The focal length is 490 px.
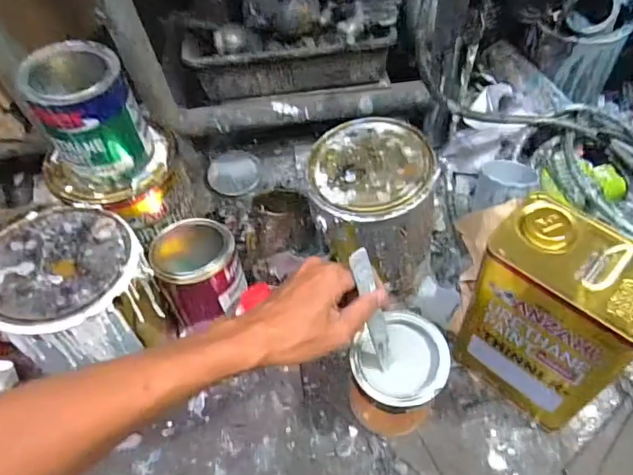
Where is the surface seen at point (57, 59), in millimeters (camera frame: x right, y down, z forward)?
(-285, -198, 572)

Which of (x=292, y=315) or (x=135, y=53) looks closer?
(x=292, y=315)

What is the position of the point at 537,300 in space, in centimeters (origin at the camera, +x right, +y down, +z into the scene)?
(21.1, 5.9, 44.5)

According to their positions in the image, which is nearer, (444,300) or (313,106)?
(444,300)

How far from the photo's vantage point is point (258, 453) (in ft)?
2.008

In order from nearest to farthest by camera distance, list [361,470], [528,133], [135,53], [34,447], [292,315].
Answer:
1. [34,447]
2. [292,315]
3. [361,470]
4. [135,53]
5. [528,133]

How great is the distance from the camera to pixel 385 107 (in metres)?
0.802

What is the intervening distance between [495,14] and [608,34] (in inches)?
7.00

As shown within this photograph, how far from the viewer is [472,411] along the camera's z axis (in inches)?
24.04

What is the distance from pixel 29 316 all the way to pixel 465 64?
702 mm

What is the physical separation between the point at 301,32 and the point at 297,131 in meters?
0.198

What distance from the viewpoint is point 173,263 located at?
2.482 ft

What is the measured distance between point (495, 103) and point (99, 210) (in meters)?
0.599

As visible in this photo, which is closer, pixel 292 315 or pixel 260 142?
pixel 292 315

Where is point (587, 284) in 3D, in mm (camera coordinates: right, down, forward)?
(247, 42, 424)

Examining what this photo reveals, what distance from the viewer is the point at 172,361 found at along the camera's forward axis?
33.8cm

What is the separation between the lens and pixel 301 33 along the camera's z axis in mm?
767

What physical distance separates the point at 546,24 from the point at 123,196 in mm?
684

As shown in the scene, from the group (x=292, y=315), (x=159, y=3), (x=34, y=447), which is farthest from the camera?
(x=159, y=3)

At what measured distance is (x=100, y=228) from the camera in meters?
0.584

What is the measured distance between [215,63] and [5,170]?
0.434m

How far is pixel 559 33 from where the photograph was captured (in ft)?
2.465

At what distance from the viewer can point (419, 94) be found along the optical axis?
0.794 metres
